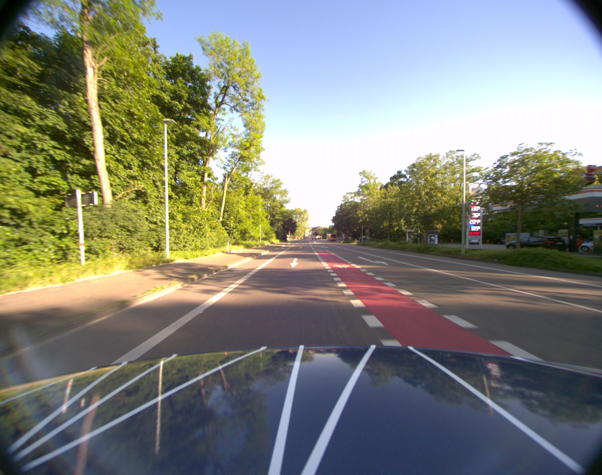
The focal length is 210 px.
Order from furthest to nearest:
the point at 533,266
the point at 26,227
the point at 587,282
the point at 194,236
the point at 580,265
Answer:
the point at 194,236, the point at 533,266, the point at 580,265, the point at 587,282, the point at 26,227

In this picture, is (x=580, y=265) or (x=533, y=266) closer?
(x=580, y=265)

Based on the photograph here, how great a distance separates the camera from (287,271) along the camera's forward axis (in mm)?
10439

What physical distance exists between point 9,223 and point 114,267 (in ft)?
10.7

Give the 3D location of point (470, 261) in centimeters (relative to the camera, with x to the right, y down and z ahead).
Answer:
(1224, 159, 1534)

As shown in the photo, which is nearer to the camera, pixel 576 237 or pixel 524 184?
pixel 524 184

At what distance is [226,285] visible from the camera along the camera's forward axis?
7904mm

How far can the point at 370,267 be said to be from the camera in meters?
11.2

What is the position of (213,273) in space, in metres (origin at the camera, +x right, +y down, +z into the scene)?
(-4.21, 1.61, 10.01)

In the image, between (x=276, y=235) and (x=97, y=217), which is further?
(x=276, y=235)

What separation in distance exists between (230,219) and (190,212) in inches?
342

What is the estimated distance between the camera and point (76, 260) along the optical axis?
28.6ft

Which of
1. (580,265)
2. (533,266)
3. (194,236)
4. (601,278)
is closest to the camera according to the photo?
(601,278)

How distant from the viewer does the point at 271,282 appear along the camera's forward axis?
26.6 feet

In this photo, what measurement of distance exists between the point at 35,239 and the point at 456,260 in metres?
23.6

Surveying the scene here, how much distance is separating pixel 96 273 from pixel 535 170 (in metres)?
21.6

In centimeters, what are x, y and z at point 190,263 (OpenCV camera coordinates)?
(-701, 145, 1325)

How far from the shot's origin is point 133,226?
35.0 feet

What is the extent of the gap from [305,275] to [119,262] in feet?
27.4

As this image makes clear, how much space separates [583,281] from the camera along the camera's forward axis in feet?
26.8

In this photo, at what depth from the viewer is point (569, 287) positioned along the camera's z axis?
7065 mm

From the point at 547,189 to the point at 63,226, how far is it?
23.6m

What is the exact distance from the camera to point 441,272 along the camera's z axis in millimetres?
9690
